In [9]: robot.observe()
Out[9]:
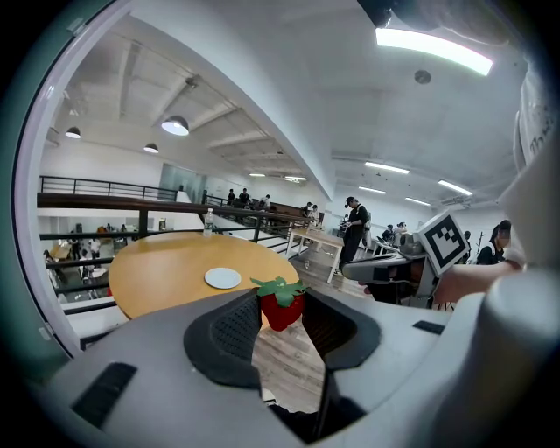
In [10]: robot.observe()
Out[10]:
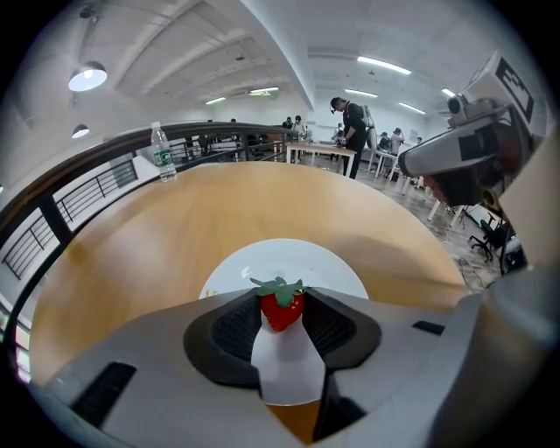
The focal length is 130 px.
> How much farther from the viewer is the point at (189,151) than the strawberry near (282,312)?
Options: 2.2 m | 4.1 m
4.1 m
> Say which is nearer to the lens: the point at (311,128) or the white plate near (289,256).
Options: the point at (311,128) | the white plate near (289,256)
the white plate near (289,256)
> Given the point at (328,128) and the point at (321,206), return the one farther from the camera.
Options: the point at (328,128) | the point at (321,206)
the point at (328,128)
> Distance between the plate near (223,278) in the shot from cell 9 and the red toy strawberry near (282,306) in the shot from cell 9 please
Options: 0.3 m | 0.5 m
0.5 m
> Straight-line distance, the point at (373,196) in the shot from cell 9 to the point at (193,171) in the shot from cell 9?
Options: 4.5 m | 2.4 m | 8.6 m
8.6 m
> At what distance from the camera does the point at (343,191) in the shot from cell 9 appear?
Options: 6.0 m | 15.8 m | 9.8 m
6.0 m
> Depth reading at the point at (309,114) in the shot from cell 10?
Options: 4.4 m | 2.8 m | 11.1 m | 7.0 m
4.4 m
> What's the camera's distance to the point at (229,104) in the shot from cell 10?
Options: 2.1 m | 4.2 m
4.2 m
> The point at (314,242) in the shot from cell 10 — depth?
0.2 m
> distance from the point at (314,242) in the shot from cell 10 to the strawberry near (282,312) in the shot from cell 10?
0.1 m
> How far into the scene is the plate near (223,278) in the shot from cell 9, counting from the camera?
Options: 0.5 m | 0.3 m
0.5 m
